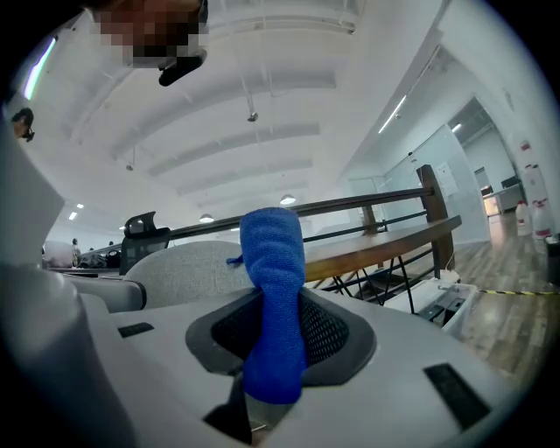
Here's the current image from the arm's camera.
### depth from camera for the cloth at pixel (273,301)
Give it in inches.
3.4 inches.

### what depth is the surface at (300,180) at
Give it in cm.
529.1 centimeters.

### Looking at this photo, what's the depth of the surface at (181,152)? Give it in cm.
288.2 centimeters.

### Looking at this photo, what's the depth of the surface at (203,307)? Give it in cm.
6.6 centimeters.

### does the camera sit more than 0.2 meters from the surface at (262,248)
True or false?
False.

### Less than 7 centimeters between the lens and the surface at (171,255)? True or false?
False.

